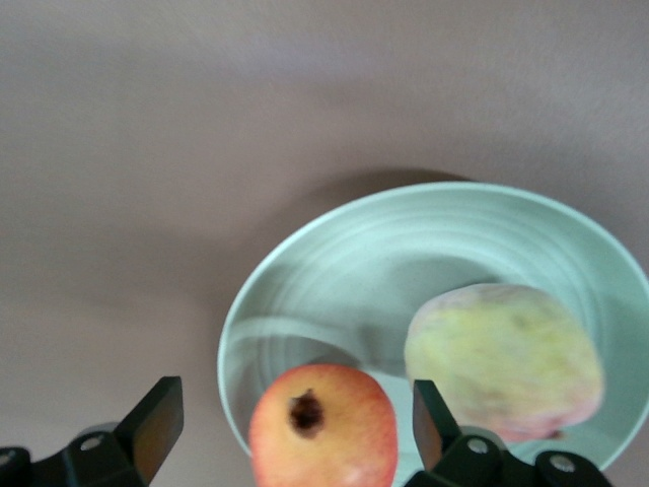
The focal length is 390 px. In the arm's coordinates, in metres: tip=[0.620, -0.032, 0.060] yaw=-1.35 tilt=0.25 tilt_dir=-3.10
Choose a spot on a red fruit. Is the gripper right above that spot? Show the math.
Red fruit: pixel (322, 425)
Where the gripper would land: (310, 321)
Offset right in the image ~ 0.009 m
Offset up in the image ~ -0.014 m
Image right, in the arm's axes = (cos(yaw), sin(yaw)) = (cos(-1.35), sin(-1.35)) = (0.219, -0.976)
Image up, in the arm's axes = (-sin(yaw), cos(yaw)) = (0.976, 0.219)
Move = offset right * image right + offset up * image up = 0.009 * (0.219, -0.976) + (-0.014) * (0.976, 0.219) = (-0.012, -0.012) m
Goal = tip + move = (0.620, -0.032) + (-0.012, -0.012) = (0.608, -0.044) m
Length of the move = sqrt((-0.012)**2 + (-0.012)**2) = 0.017 m
Lined up (within 0.02 m)? 0.017 < 0.02, so yes
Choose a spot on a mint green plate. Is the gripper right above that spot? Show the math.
Mint green plate: pixel (336, 273)
Where the gripper would land: (310, 321)
Offset right in the image ~ 0.015 m
Offset up in the image ~ 0.028 m
Image right, in the arm's axes = (cos(yaw), sin(yaw)) = (cos(-1.35), sin(-1.35)) = (0.219, -0.976)
Image up, in the arm's axes = (-sin(yaw), cos(yaw)) = (0.976, 0.219)
Move = offset right * image right + offset up * image up = 0.015 * (0.219, -0.976) + 0.028 * (0.976, 0.219) = (0.031, -0.009) m
Goal = tip + move = (0.620, -0.032) + (0.031, -0.009) = (0.651, -0.041) m
Length of the move = sqrt(0.031**2 + (-0.009)**2) = 0.032 m
Lined up (within 0.02 m)? 0.032 >= 0.02, so no
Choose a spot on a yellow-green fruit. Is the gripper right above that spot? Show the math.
Yellow-green fruit: pixel (504, 358)
Where the gripper would land: (310, 321)
Offset right in the image ~ 0.081 m
Offset up in the image ~ 0.016 m, ignoring height (the point only appears below the landing spot because of the viewpoint)
Image right, in the arm's axes = (cos(yaw), sin(yaw)) = (cos(-1.35), sin(-1.35)) = (0.219, -0.976)
Image up, in the arm's axes = (-sin(yaw), cos(yaw)) = (0.976, 0.219)
Move = offset right * image right + offset up * image up = 0.081 * (0.219, -0.976) + 0.016 * (0.976, 0.219) = (0.033, -0.076) m
Goal = tip + move = (0.620, -0.032) + (0.033, -0.076) = (0.653, -0.108) m
Length of the move = sqrt(0.033**2 + (-0.076)**2) = 0.083 m
Lined up (within 0.02 m)? 0.083 >= 0.02, so no
